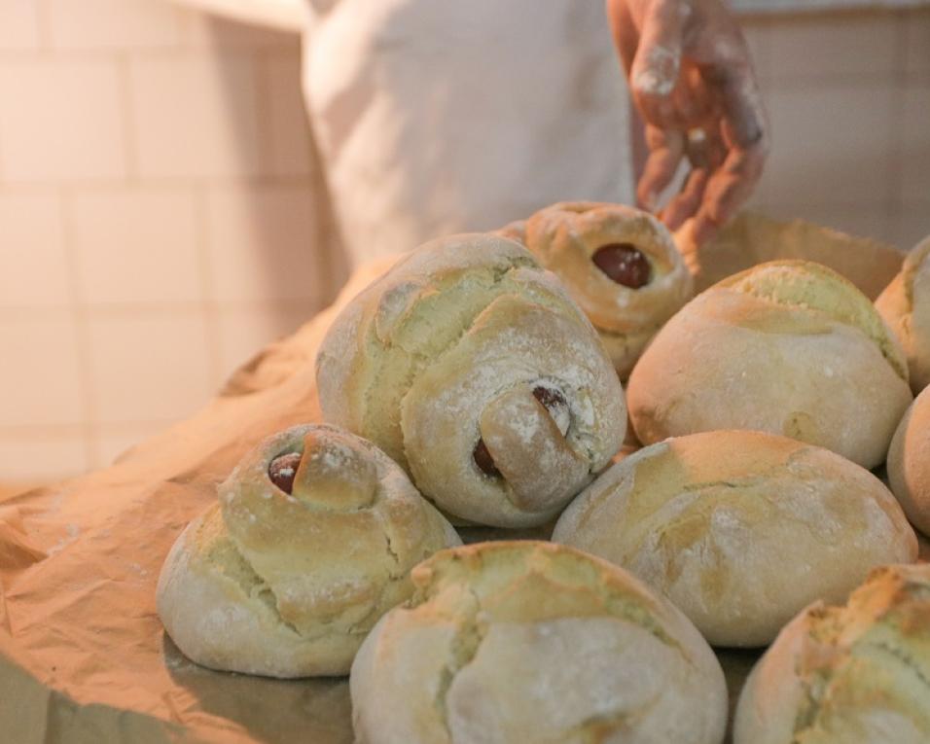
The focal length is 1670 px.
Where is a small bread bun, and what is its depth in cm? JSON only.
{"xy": [739, 527], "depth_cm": 53.7}
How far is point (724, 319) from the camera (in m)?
0.64
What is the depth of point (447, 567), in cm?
50.3
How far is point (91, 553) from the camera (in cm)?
61.9
